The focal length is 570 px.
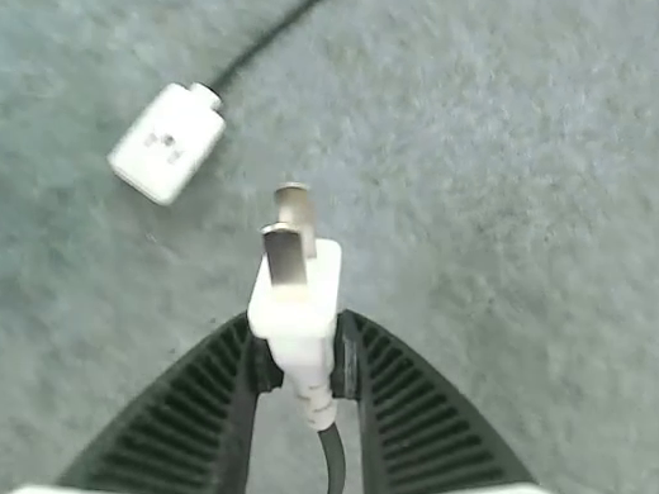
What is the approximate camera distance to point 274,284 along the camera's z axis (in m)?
0.107

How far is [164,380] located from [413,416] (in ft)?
0.143

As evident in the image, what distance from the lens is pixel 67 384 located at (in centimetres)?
27.8

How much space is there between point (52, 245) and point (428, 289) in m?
0.194

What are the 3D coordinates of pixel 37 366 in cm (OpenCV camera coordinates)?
(-13.6, 5.6, 27.4)

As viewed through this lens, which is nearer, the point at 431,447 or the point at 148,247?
the point at 431,447

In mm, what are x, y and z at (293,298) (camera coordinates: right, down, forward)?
(-7, 10, 110)

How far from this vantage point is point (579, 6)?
1.111 ft

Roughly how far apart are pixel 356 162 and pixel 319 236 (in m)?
0.045

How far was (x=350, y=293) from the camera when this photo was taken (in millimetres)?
311

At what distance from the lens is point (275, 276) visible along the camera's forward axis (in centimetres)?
10.6

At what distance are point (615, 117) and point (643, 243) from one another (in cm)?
8.3

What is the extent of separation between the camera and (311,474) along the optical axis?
0.314 m

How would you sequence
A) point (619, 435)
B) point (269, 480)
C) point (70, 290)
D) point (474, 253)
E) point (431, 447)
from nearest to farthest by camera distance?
1. point (431, 447)
2. point (70, 290)
3. point (269, 480)
4. point (474, 253)
5. point (619, 435)

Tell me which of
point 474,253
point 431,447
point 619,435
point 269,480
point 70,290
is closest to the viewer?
point 431,447

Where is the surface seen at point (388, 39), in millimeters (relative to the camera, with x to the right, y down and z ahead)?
(32, -113, 308)

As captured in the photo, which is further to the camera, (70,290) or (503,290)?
(503,290)

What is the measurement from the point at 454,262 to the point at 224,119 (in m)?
0.149

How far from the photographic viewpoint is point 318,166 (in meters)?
0.302

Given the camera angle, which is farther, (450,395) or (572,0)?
(572,0)

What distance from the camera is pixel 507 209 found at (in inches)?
13.13

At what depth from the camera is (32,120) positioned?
0.266 metres

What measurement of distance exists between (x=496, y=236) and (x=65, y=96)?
0.238 metres
